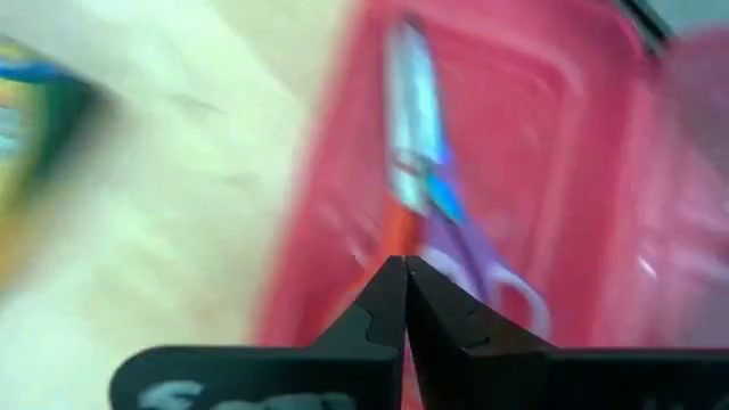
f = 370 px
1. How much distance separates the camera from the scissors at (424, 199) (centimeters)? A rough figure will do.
18 centimeters.
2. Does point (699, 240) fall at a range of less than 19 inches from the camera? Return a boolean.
True
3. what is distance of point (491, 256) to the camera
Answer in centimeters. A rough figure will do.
18 centimeters.
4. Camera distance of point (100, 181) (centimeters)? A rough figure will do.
17 centimeters.
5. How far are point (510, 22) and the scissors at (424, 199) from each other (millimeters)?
116 millimeters.
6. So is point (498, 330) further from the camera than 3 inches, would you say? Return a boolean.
False
